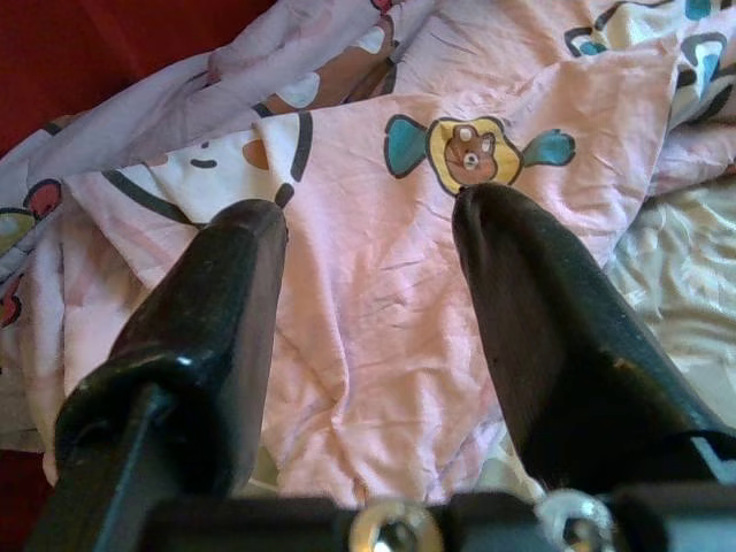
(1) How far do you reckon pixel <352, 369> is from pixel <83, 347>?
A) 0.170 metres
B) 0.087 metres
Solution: A
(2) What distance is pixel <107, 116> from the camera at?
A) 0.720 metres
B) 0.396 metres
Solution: B
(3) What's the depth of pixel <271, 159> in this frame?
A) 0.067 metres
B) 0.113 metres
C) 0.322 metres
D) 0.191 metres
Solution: C
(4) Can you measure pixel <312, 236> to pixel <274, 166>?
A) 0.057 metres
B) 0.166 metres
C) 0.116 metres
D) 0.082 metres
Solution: A
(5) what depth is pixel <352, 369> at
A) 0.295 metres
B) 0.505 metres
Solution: A
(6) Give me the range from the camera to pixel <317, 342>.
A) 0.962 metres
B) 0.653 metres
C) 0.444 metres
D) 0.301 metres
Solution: D
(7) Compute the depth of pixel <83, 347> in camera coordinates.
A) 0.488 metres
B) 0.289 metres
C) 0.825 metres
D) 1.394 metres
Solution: B
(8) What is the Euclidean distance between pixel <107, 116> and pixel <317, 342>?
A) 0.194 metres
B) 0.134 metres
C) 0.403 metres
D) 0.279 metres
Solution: D
